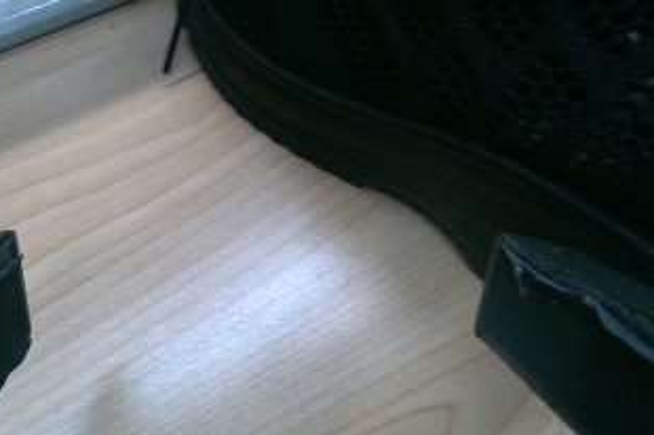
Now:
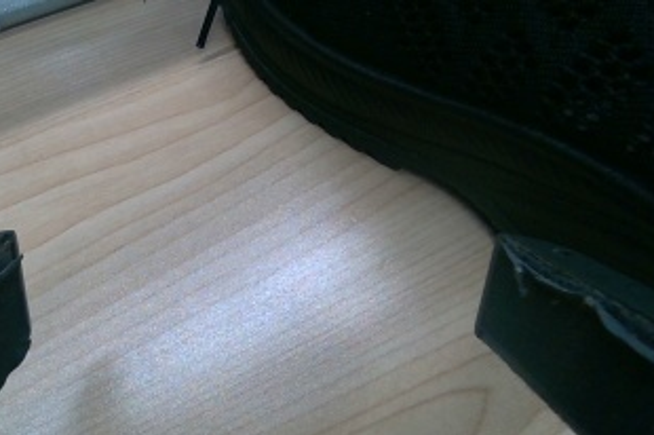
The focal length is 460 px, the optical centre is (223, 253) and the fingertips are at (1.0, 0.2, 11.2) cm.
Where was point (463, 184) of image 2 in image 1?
[425, 201]
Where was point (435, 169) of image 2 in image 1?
[398, 186]
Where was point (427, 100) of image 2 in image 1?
[382, 121]
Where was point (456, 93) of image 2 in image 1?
[409, 115]
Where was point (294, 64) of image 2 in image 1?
[256, 87]
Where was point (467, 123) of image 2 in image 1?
[421, 143]
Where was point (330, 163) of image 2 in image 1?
[296, 183]
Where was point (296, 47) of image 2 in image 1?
[256, 71]
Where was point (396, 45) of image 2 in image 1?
[349, 69]
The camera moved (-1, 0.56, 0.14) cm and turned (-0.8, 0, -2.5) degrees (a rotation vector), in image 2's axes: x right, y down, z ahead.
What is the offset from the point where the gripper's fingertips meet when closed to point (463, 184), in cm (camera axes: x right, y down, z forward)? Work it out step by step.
In image 1: (425, 201)
Lens distortion: small
With the camera's turn undone = (425, 201) rotated by (0.8, 0, 2.5) degrees = (428, 203)
Parallax in x = 428 − 463 = -35 px
Pixels from centre = 428 − 223 = 205 px
Depth = (focal length × move right − pixels from centre × move ahead) / parallax = (460 × (-1) − 205 × 0.14) / (-35) = (-460 − 28.7) / (-35) = -488.7 / (-35) = 14.0 cm
Right of the camera = (x − centre x) × depth / focal length = (463 − 223) × 14.0 / 460 = 7.3 cm
Down from the camera = (y − centre y) × depth / focal length = (184 − 253) × 14.0 / 460 = -2.1 cm
Offset = (right, down, depth) − fingertips = (7.3, -2.1, 14.0) − (1.0, 0.2, 11.2) = (6.3, -2.3, 2.8) cm
If I closed now, would that point be between the fingertips? no
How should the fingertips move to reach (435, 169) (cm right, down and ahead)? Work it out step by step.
In image 1: (398, 186)
Lens distortion: small
With the camera's turn undone = (398, 186) rotated by (0.8, 0, 2.5) degrees = (401, 187)
Parallax in x = 401 − 435 = -34 px
Pixels from centre = 401 − 223 = 178 px
Depth = (focal length × move right − pixels from centre × move ahead) / parallax = (460 × (-1) − 178 × 0.14) / (-34) = (-460 − 24.92) / (-34) = -484.92 / (-34) = 14.3 cm
Right of the camera = (x − centre x) × depth / focal length = (435 − 223) × 14.3 / 460 = 6.6 cm
Down from the camera = (y − centre y) × depth / focal length = (169 − 253) × 14.3 / 460 = -2.6 cm
Offset = (right, down, depth) − fingertips = (6.6, -2.6, 14.3) − (1.0, 0.2, 11.2) = (5.6, -2.8, 3.1) cm
If I closed now, would that point be between the fingertips? no
